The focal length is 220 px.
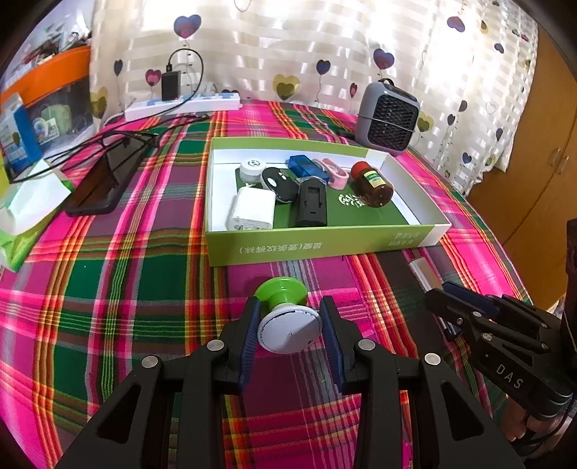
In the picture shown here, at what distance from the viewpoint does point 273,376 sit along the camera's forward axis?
11.3cm

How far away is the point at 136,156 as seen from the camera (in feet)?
0.712

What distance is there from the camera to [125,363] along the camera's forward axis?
3.73 inches

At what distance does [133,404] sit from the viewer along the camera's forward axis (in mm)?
45

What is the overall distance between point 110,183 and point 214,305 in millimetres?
189

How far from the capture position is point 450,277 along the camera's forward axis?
0.194 m

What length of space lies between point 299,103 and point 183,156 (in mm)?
408

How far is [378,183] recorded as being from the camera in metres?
0.218

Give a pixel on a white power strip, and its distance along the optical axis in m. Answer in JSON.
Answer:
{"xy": [185, 108], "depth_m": 0.354}

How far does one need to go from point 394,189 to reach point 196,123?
1.099 feet

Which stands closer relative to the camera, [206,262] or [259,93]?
[206,262]

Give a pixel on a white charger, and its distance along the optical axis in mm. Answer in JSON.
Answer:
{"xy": [252, 211], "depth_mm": 166}

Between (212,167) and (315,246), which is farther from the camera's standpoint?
(212,167)

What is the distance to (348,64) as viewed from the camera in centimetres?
42.6

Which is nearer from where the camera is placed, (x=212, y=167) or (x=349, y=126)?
(x=212, y=167)

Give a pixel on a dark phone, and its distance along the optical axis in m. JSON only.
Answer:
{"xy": [108, 176], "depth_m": 0.186}

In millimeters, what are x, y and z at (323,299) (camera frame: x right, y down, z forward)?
(19, 28, 112)

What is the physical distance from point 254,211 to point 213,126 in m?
0.247

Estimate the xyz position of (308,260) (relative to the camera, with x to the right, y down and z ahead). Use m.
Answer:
(0.016, 0.012, 0.173)

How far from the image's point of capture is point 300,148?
249 mm
